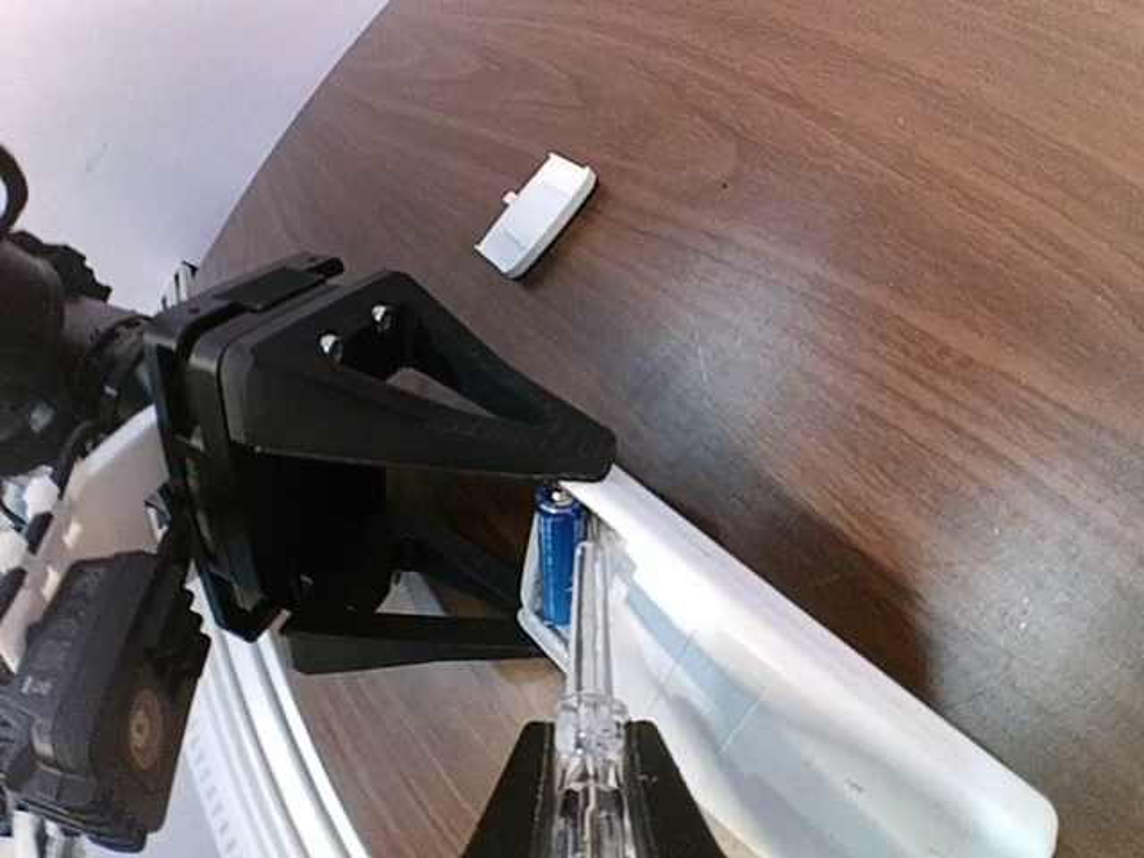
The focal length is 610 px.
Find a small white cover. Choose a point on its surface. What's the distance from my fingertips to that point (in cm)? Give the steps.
Where the fingertips would meet: at (590, 749), depth ≈ 9.2 cm
Small white cover: at (538, 215), depth ≈ 21.6 cm
Ahead = object depth - fingertip depth = 21.6 - 9.2 = 12.4 cm
Right of the fingertips ≈ -1.7 cm
Down from the fingertips ≈ -13.2 cm
Straight-line distance = sqrt(ahead^2 + right^2 + down^2) = sqrt(12.4^2 + (-1.7)^2 + (-13.2)^2) = 18.2 cm
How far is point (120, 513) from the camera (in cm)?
10.9
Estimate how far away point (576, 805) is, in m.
0.074
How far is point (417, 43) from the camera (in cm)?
35.1
